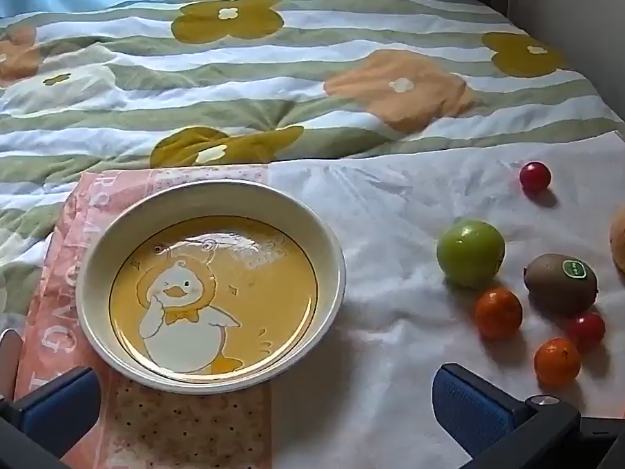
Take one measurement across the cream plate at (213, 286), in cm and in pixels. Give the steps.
Physical size ≈ 19.5 cm
Opposite edges: (77, 286), (344, 286)
Apparent size = 344 − 77 = 267 px
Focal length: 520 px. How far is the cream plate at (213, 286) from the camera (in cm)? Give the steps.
Distance = focal length × physical size / apparent size = 520 × 19.5 / 267 = 38.0 cm
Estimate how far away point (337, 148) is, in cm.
80.4
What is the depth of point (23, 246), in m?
0.700
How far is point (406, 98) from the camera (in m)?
0.903
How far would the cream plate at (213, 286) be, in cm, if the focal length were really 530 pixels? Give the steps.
Distance = focal length × physical size / apparent size = 530 × 19.5 / 267 = 38.7 cm
